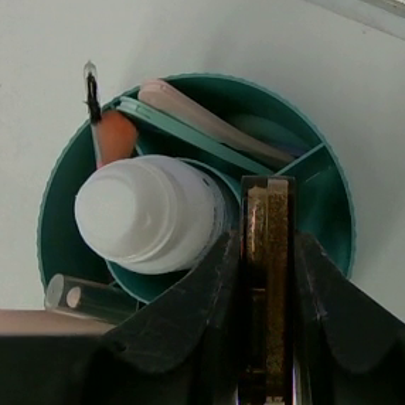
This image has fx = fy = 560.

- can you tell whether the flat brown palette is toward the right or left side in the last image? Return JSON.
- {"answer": "right"}
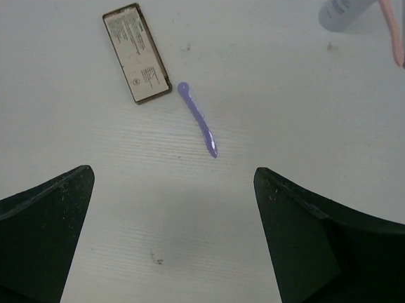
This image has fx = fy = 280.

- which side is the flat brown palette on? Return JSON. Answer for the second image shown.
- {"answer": "left"}
